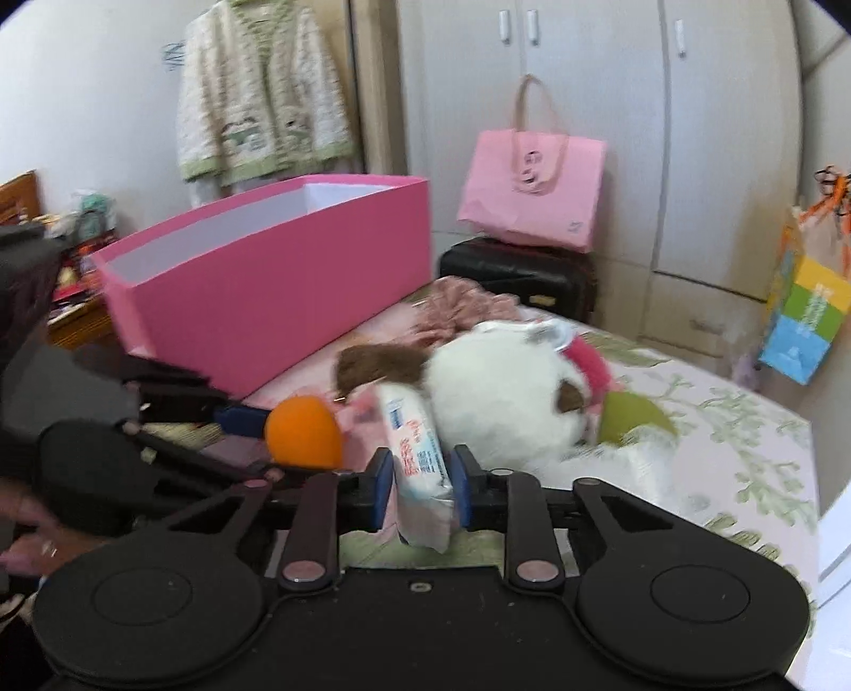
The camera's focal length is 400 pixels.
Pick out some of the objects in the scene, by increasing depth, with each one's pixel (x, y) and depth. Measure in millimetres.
1. white plush toy: [517, 403], 173 mm
2. pink box: [236, 291], 235 mm
3. pink scrunchie: [453, 305], 274 mm
4. black suitcase: [562, 283], 773 mm
5. pink gift bag: [523, 187], 797 mm
6. knitted cardigan: [257, 99], 888 mm

